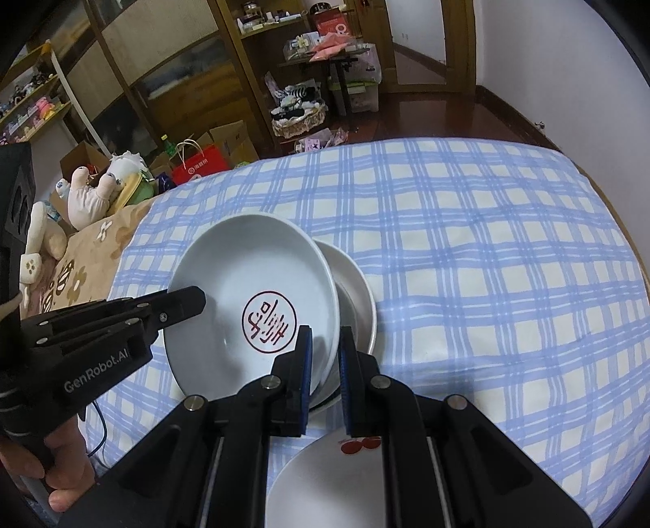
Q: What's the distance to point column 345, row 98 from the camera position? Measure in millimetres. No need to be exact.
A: 1035 millimetres
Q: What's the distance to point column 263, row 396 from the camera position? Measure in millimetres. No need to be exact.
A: 70 millimetres
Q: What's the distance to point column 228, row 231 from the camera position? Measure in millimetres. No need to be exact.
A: 139 millimetres
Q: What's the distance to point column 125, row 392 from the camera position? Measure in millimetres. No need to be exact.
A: 222 millimetres
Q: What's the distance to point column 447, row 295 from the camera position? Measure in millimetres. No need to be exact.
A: 201 millimetres
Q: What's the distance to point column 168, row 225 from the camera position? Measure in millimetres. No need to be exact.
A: 377 millimetres
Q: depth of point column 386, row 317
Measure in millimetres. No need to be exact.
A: 204 millimetres
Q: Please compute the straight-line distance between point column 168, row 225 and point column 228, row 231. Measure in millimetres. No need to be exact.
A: 327 millimetres
